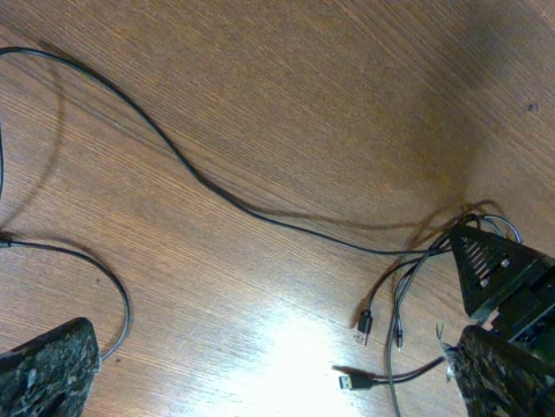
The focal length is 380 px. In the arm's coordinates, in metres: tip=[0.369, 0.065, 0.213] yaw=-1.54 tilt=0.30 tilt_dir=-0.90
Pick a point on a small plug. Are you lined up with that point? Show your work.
Small plug: pixel (367, 320)
Spot straight below the gripper: (217, 176)
Gap right in the image ≈ 0.144 m
Gap up in the image ≈ -0.156 m
Image right, in the arm's axes = (cos(yaw), sin(yaw)) = (cos(-1.54), sin(-1.54)) = (0.031, -1.000)
Image up, in the arm's axes = (-sin(yaw), cos(yaw)) = (1.000, 0.031)
Move = gap right × image right + gap up × image up = 0.144 × (0.031, -1.000) + (-0.156) × (1.000, 0.031) = (-0.152, -0.149) m
Goal = tip + move = (0.369, 0.065) + (-0.152, -0.149) = (0.217, -0.084) m
Length of the move = √((-0.152)² + (-0.149)²) = 0.213 m
Lined up (within 0.02 m)? 0.213 ≥ 0.02, so no
